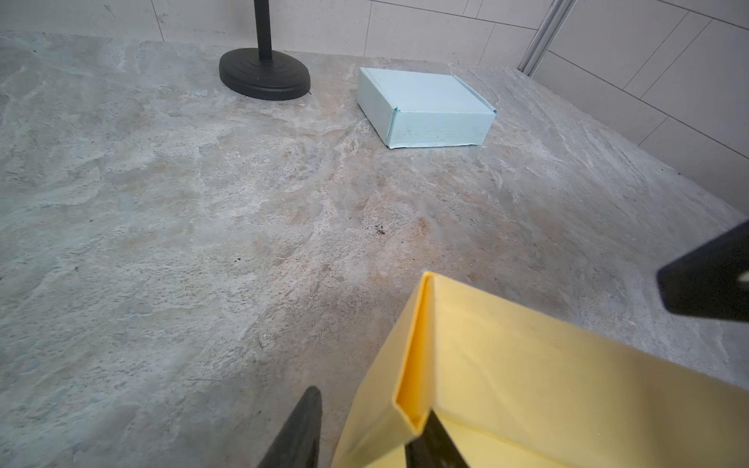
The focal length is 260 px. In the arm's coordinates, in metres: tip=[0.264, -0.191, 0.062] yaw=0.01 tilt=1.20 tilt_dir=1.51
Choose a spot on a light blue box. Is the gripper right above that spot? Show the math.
Light blue box: pixel (422, 109)
Spot straight below the gripper: (339, 431)
Error right in the picture ≈ 0.076 m
Error up in the picture ≈ 0.284 m
Picture right, in the arm's axes = (cos(yaw), sin(yaw)) = (cos(0.01), sin(0.01)) = (1.000, 0.010)
Picture up, in the arm's axes = (-sin(yaw), cos(yaw)) = (-0.010, 1.000)
Move = error right · picture right + error up · picture up = 0.076 · (1.000, 0.010) + 0.284 · (-0.010, 1.000) = (0.073, 0.285) m
Goal = tip + move = (0.264, -0.191) + (0.073, 0.285) = (0.337, 0.094) m
Length of the move = √(0.073² + 0.285²) = 0.294 m
Lined up (within 0.02 m)? 0.294 ≥ 0.02, so no
